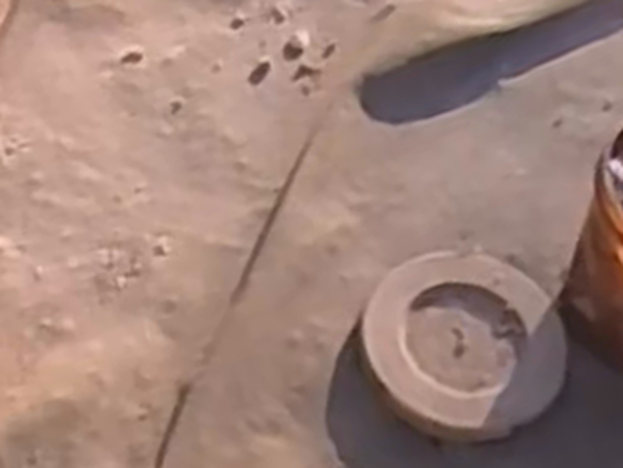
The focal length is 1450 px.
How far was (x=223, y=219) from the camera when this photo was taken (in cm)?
95.8

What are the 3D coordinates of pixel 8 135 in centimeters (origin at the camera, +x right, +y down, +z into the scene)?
(-20.7, -6.7, 97.9)

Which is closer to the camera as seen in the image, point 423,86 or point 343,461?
point 343,461

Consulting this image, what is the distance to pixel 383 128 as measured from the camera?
1006 mm

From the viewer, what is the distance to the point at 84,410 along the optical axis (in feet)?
2.82

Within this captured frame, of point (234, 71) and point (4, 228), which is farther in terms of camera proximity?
point (234, 71)

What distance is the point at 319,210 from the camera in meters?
0.96

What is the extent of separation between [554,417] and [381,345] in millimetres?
111

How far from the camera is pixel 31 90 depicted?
1.01 metres

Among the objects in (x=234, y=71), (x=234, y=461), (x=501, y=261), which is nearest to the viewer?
(x=234, y=461)

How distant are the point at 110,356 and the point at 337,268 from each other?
0.16m

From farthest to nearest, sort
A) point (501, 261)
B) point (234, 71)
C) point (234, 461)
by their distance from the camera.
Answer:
point (234, 71) → point (501, 261) → point (234, 461)

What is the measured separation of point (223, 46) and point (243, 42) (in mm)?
15

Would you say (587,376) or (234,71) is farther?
(234,71)

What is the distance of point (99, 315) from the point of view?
2.983 feet

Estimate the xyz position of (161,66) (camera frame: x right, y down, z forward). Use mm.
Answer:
(-108, -120, 1034)

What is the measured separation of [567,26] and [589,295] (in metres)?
0.26

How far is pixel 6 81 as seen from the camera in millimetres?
1009

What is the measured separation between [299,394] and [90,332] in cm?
13.6

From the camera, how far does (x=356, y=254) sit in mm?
947

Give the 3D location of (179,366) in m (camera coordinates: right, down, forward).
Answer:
(-0.080, 0.081, 0.886)

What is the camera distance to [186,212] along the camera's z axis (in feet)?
3.15
